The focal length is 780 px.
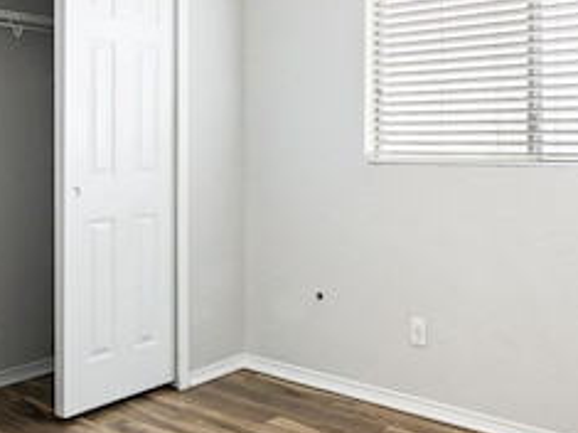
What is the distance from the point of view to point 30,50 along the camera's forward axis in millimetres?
4010

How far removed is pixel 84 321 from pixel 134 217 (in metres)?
0.52

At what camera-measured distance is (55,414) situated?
3.61 m

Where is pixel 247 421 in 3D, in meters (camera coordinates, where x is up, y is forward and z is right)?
(-0.88, 3.52, -0.18)

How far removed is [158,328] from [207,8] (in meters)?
1.61

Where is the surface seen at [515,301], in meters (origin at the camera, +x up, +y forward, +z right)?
(-0.34, 3.25, 0.93)

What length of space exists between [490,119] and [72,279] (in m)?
1.94

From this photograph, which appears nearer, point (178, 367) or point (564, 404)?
point (564, 404)

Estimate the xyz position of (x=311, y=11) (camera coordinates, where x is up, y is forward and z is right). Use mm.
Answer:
(1029, 3827, 113)

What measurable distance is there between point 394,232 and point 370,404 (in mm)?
812

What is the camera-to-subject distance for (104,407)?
369cm

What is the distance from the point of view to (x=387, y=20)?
3.63 m

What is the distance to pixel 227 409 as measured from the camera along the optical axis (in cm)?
367

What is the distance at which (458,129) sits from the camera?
342 centimetres

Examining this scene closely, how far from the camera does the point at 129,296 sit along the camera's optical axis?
3.72m

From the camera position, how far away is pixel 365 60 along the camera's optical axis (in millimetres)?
3655

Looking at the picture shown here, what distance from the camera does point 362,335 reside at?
379 cm

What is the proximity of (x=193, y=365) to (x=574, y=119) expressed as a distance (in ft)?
7.17

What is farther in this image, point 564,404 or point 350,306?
point 350,306

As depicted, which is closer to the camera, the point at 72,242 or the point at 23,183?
the point at 72,242

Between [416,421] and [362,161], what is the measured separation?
1187 mm
